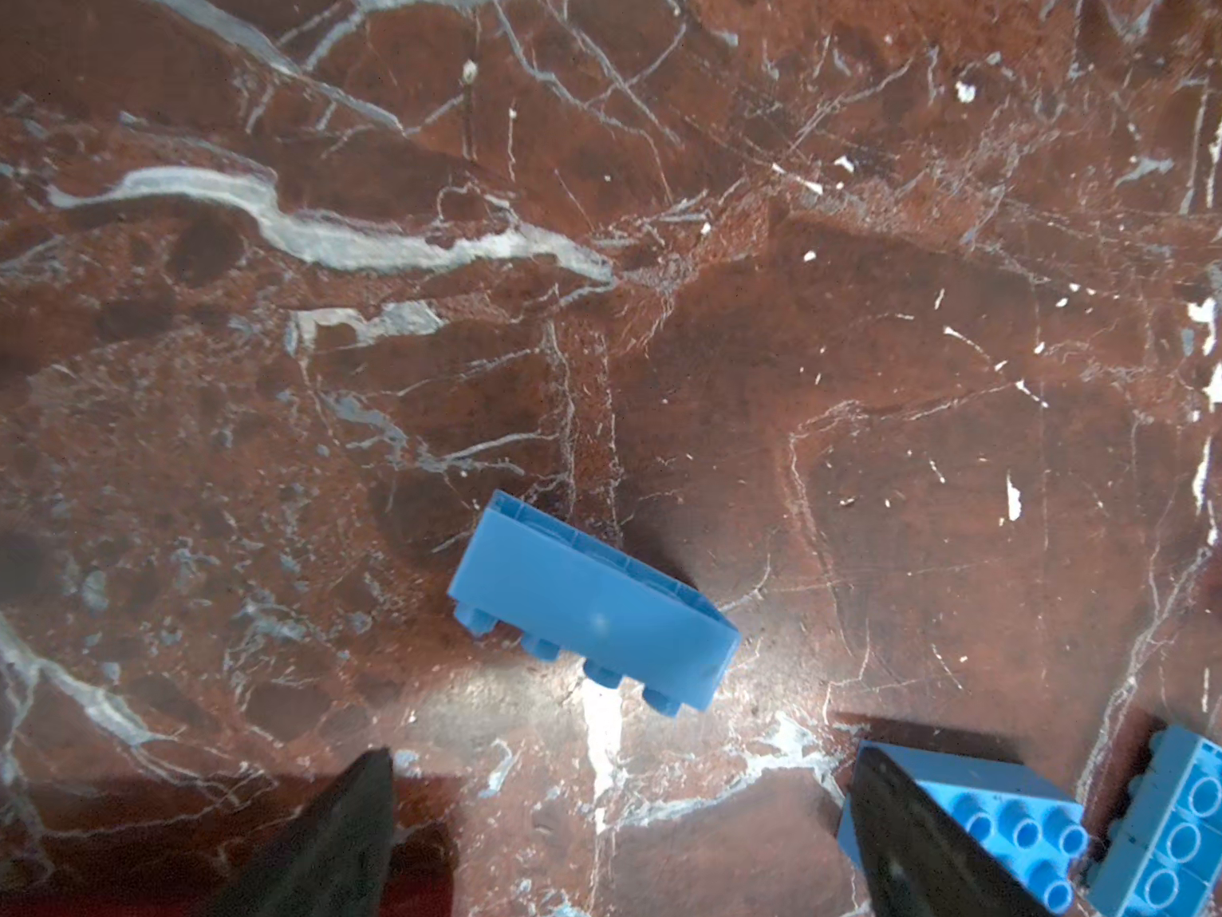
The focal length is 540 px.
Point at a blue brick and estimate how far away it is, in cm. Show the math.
Pixel: (545, 580)
Edges: (465, 552), (722, 679)
Size in the image = sqrt((722 - 465)^2 + (679 - 552)^2) = 287 px
Real size: about 6.3 cm
Depth = focal length * real size / size in the image = 540 * 6.3 / 287 = 11.9 cm
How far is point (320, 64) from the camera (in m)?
0.126
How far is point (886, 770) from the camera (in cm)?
8.3
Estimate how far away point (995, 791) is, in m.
0.155
